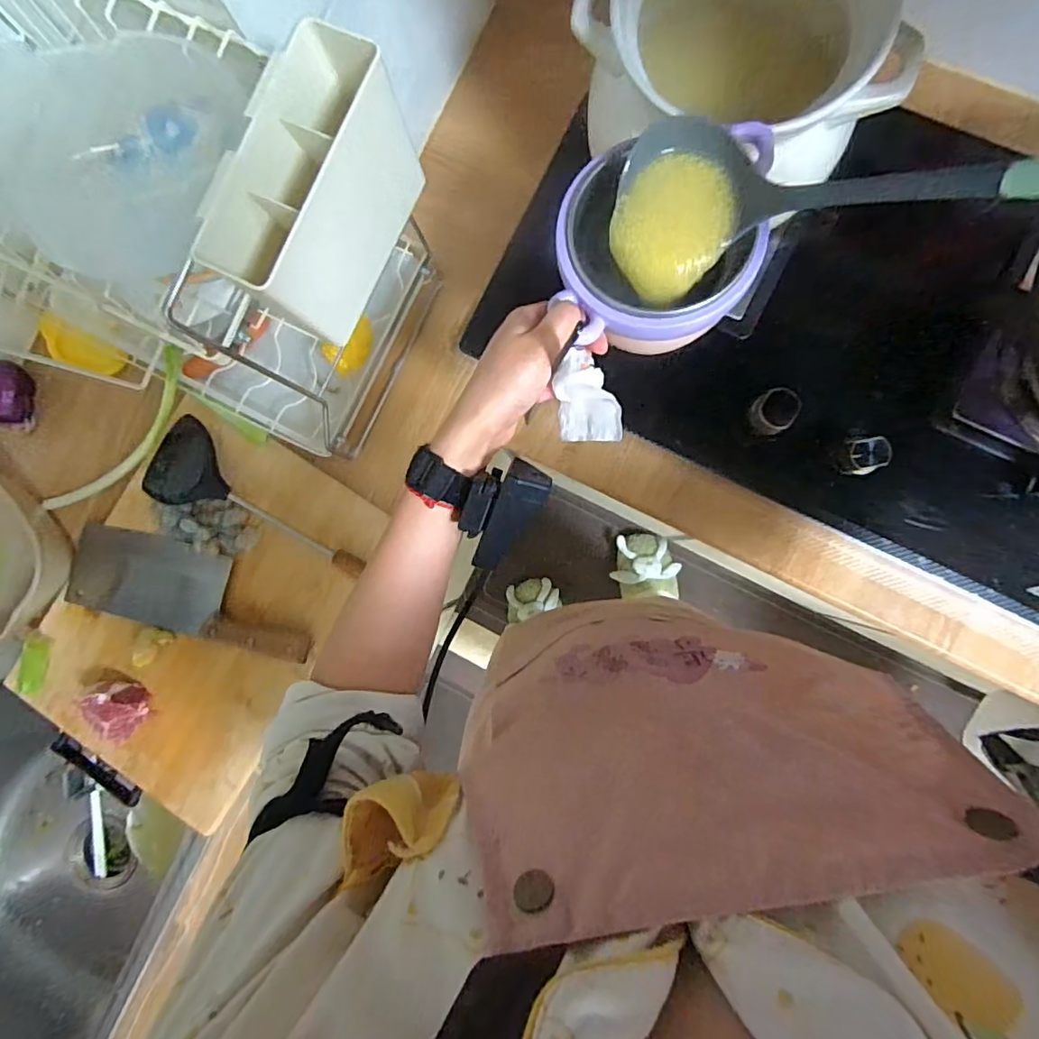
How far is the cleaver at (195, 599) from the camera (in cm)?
61.1
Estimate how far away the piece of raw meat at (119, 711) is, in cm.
59.7
